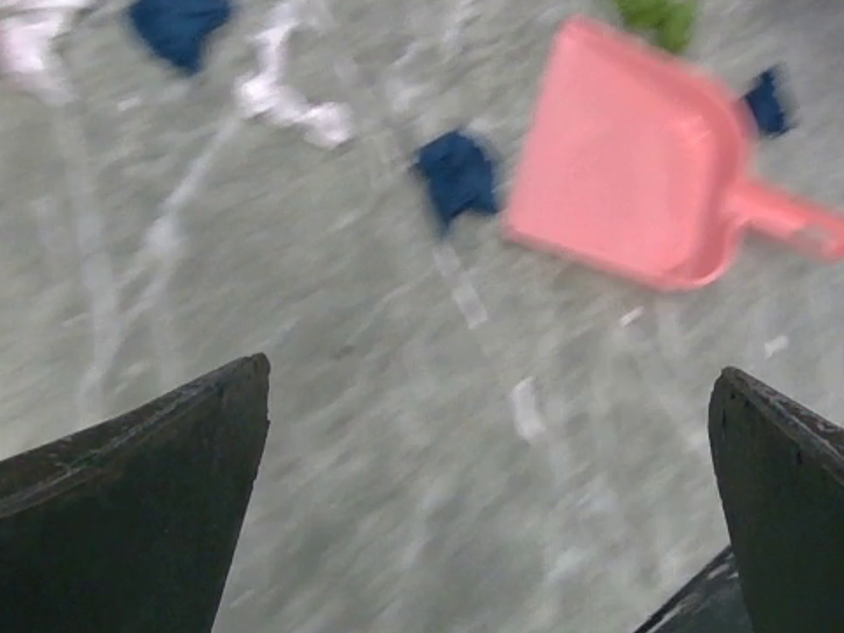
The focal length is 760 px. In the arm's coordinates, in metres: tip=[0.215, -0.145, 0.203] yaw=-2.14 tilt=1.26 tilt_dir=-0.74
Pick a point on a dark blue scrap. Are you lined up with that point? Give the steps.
Dark blue scrap: pixel (185, 7)
Spot straight below the gripper: (285, 464)
Error right in the image ≈ -0.068 m
Error up in the image ≈ 0.188 m
Image right, in the arm's axes = (cos(yaw), sin(yaw)) = (cos(-2.14), sin(-2.14)) = (-0.539, -0.842)
Image up, in the arm's axes = (-sin(yaw), cos(yaw)) = (0.842, -0.539)
Move = error right * image right + error up * image up = -0.068 * (-0.539, -0.842) + 0.188 * (0.842, -0.539) = (0.195, -0.044) m
New position = tip + move = (0.215, -0.145) + (0.195, -0.044) = (0.410, -0.189) m
Length of the move = sqrt(0.195^2 + (-0.044)^2) = 0.200 m
Lined up (within 0.02 m)? 0.200 >= 0.02, so no
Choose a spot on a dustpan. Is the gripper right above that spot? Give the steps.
Dustpan: pixel (640, 197)
Spot straight below the gripper: (285, 464)
Error right in the image ≈ 0.183 m
Error up in the image ≈ 0.162 m
Image right, in the arm's axes = (cos(yaw), sin(yaw)) = (cos(-2.14), sin(-2.14)) = (-0.539, -0.842)
Image up, in the arm's axes = (-sin(yaw), cos(yaw)) = (0.842, -0.539)
Move = error right * image right + error up * image up = 0.183 * (-0.539, -0.842) + 0.162 * (0.842, -0.539) = (0.038, -0.241) m
New position = tip + move = (0.215, -0.145) + (0.038, -0.241) = (0.253, -0.386) m
Length of the move = sqrt(0.038^2 + (-0.241)^2) = 0.244 m
Lined up (within 0.02 m)? 0.244 >= 0.02, so no
